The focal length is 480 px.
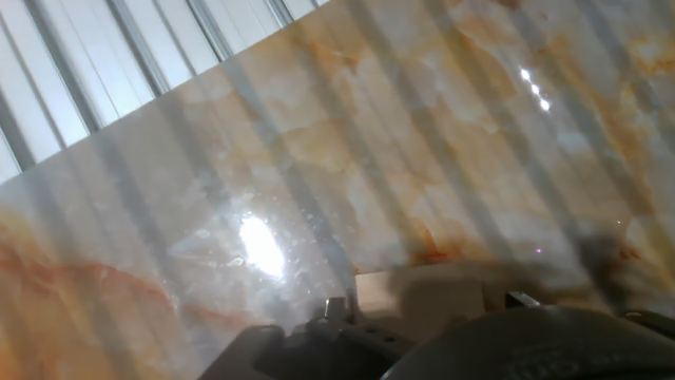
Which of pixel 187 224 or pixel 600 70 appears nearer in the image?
pixel 187 224

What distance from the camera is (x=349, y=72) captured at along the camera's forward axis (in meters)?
0.306

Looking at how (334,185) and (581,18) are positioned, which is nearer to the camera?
(334,185)

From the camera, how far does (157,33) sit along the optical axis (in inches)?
12.03

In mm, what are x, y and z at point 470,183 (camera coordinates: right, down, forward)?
(79, -6, 299)

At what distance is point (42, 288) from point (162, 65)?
0.151 metres

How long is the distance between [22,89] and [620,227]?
0.381 meters

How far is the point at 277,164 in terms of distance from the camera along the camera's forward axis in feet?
0.970

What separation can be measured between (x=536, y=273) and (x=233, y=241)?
0.607ft

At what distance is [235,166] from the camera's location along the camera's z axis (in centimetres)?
29.4

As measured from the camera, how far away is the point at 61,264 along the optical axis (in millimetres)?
281

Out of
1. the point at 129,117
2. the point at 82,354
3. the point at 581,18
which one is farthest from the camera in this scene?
the point at 581,18

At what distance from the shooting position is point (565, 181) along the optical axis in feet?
0.988

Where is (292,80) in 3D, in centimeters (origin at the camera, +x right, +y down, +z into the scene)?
(-3.3, -7.1, 30.4)

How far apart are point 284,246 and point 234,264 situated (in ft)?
0.102

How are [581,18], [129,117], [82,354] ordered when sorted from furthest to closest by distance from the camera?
[581,18] → [129,117] → [82,354]

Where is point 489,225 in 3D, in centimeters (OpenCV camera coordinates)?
(9.0, 2.0, 29.5)

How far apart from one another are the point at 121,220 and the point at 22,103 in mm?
97

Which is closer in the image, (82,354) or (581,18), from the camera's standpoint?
(82,354)

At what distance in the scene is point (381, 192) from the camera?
0.296m

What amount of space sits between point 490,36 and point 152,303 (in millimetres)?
269

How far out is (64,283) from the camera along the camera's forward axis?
0.279 m

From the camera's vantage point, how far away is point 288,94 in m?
0.303
